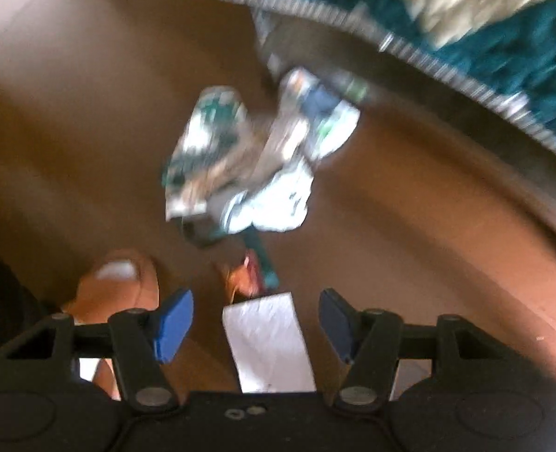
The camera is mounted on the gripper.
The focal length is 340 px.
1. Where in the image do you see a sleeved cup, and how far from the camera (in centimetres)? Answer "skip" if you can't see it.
skip
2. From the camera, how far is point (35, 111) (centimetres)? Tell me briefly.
Roughly 58.2 cm.
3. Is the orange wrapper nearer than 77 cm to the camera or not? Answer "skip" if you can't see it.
Yes
